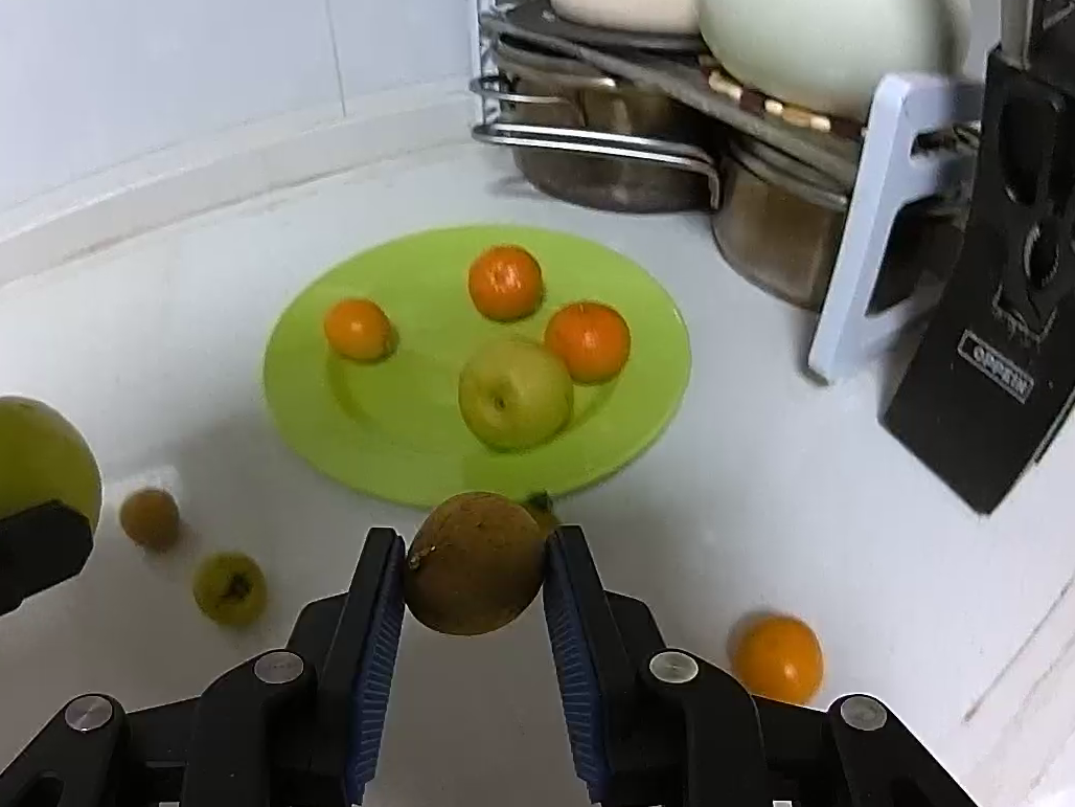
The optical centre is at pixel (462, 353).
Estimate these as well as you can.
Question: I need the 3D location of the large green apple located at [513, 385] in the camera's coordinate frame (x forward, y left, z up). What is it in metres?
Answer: (0.266, -0.017, -0.006)

